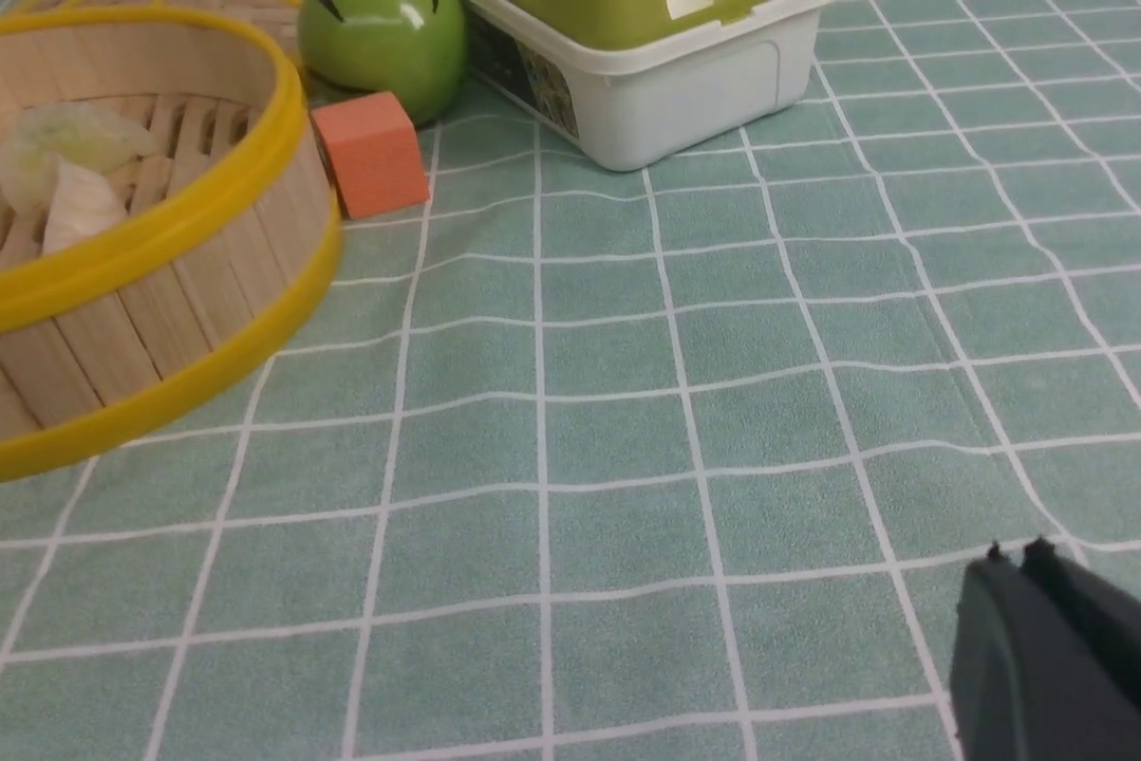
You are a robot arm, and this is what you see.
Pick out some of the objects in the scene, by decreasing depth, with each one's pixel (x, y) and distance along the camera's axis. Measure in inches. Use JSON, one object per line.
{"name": "white plastic container", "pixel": [629, 110], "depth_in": 15.8}
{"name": "orange block", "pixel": [370, 144], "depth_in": 15.4}

